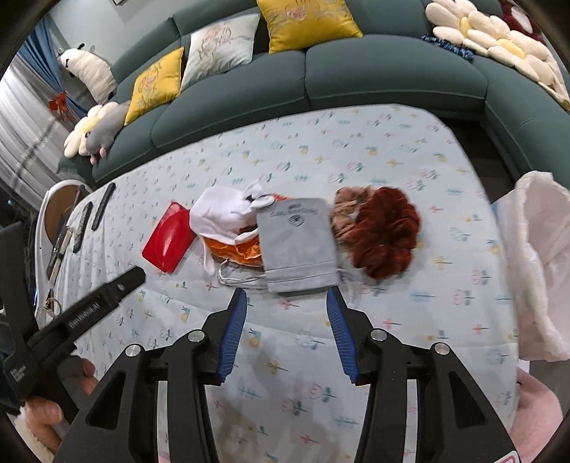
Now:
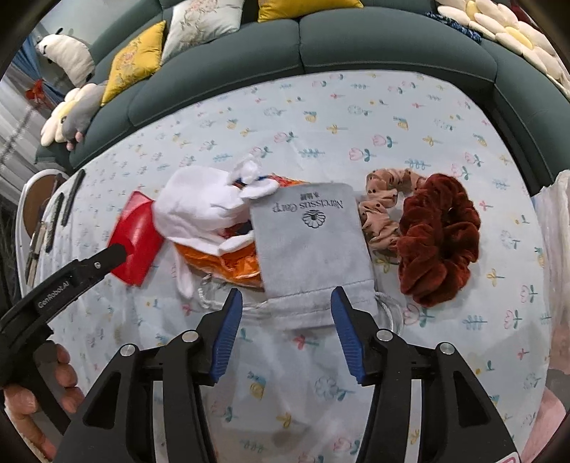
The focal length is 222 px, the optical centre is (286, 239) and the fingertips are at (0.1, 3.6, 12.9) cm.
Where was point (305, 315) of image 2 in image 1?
[289, 282]
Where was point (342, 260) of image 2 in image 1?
[314, 247]
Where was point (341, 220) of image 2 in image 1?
[315, 221]
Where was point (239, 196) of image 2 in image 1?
[249, 206]
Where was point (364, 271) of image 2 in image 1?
[329, 254]
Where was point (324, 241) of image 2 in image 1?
[302, 234]
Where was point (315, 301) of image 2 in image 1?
[296, 272]
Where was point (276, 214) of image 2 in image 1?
[272, 217]
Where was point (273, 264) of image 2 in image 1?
[269, 249]
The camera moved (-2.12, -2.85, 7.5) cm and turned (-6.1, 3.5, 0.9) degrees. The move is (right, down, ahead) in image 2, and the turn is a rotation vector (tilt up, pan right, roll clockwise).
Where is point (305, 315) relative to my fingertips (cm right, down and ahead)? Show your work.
In image 1: (289, 282)
Lens distortion: small
Corrected for the turn = (289, 282) rotated by (6.1, -3.5, -0.9) degrees = (276, 258)
Parallax in y = 258 − 315 = -57 px
Pixels from centre = 258 − 239 = 19 px
Depth = (focal length × move down − pixels from centre × move ahead) ÷ parallax = (222 × (-2.85) − 19 × 7.5) ÷ (-57) = (-632.7 − 142.5) ÷ (-57) = -775.2 ÷ (-57) = 13.6 cm
Right of the camera ≈ 1.2 cm
Down from the camera ≈ 4.9 cm
Offset = (right, down, depth) − fingertips = (1.2, 4.9, 13.6) − (0.1, 3.6, 12.9) = (1.1, 1.3, 0.7) cm
Between the fingers? maybe
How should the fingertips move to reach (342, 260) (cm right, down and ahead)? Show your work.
In image 1: (314, 247)
Lens distortion: small
Corrected for the turn = (314, 247) rotated by (6.1, -3.5, -0.9) degrees = (300, 223)
Parallax in x = 300 − 342 = -42 px
Pixels from centre = 300 − 286 = 14 px
Depth = (focal length × move right − pixels from centre × move ahead) ÷ parallax = (222 × (-2.12) − 14 × 7.5) ÷ (-42) = (-470.64 − 105) ÷ (-42) = -575.64 ÷ (-42) = 13.7 cm
Right of the camera ≈ 3.6 cm
Down from the camera ≈ 1.4 cm
Offset = (right, down, depth) − fingertips = (3.6, 1.4, 13.7) − (0.1, 3.6, 12.9) = (3.5, -2.2, 0.8) cm
Between the fingers? no
